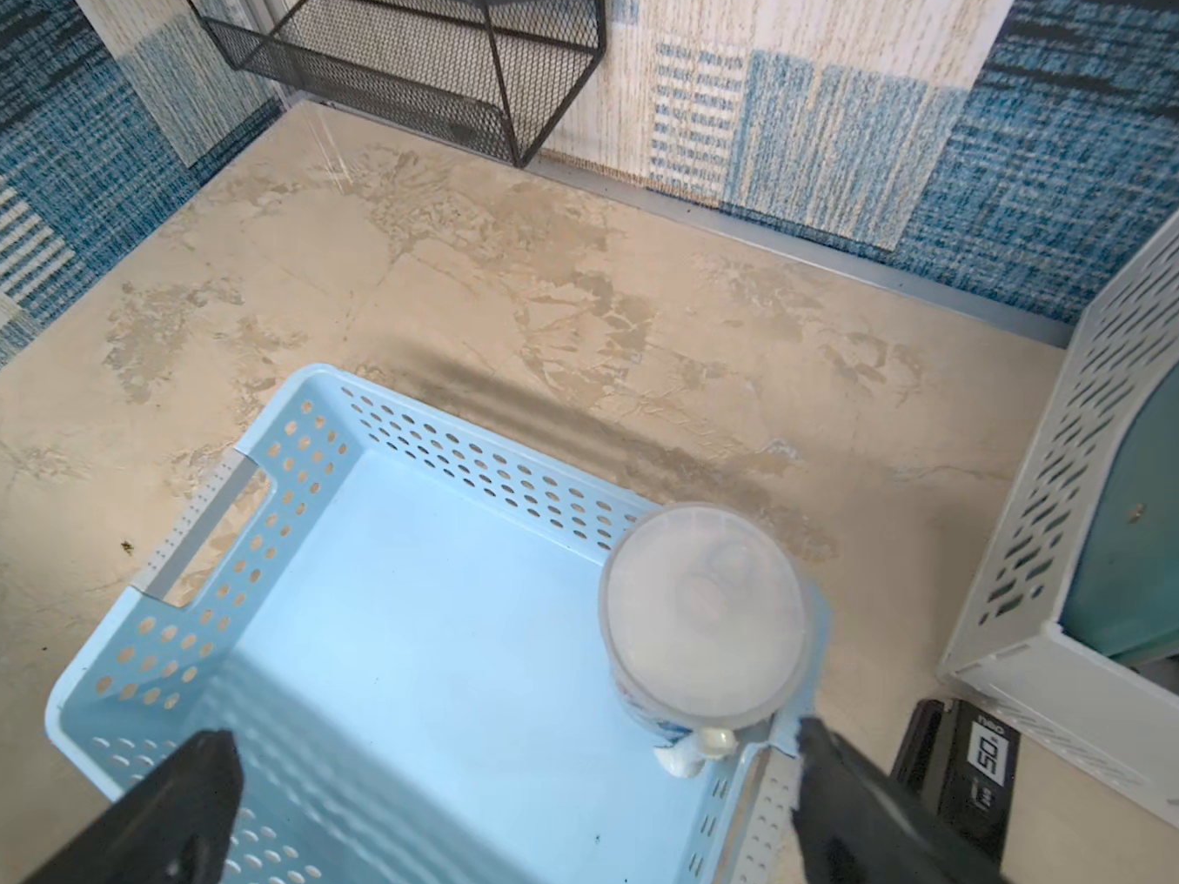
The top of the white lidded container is 150 millimeters above the table.
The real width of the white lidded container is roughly 66 millimeters.
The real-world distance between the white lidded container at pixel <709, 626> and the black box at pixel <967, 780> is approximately 156 millimeters.
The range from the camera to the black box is 239 millimeters.
